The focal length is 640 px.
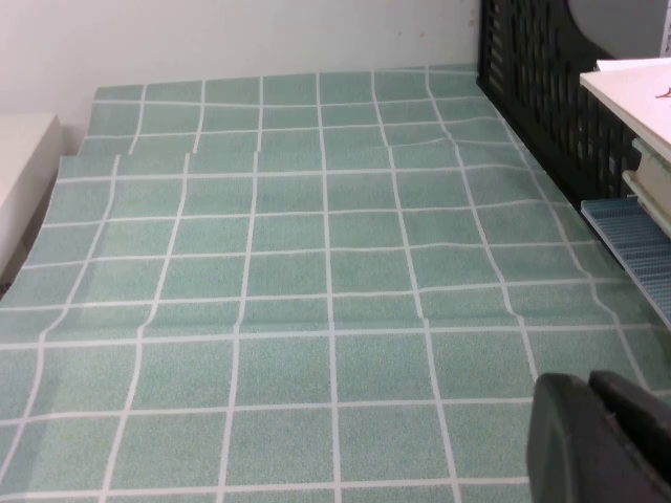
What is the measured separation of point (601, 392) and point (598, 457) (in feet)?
0.07

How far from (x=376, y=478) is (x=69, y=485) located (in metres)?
0.13

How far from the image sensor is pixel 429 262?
1.268ft

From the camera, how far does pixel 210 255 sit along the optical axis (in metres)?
0.40

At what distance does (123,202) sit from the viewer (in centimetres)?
44.5

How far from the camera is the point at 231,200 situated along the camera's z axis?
44.4 centimetres

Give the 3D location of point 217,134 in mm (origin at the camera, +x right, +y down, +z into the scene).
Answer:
(-99, -101, 524)

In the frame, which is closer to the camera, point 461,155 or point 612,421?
point 612,421

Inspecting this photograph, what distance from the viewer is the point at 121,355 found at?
333mm

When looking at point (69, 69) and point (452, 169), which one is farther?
point (69, 69)

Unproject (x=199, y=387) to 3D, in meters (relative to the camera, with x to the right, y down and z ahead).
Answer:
(-0.068, 0.064, 0.315)

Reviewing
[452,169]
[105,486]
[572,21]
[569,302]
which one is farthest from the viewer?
[452,169]

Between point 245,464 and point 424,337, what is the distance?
112 mm

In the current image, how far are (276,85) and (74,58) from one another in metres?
0.17

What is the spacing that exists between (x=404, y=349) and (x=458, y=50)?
37.3 centimetres

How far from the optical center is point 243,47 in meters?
0.58

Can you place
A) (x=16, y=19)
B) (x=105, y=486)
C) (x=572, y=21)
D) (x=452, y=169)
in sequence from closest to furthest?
(x=105, y=486)
(x=572, y=21)
(x=452, y=169)
(x=16, y=19)

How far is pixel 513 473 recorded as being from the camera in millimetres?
274

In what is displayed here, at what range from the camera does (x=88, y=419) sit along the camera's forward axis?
303 mm

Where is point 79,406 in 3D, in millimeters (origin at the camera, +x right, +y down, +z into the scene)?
(-125, 71, 309)

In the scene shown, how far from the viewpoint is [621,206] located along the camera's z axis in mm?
326

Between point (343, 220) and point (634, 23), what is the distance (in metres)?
0.20

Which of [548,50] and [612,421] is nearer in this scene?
[612,421]
